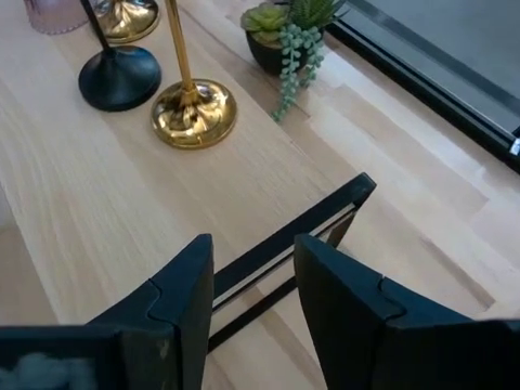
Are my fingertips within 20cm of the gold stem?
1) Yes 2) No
1
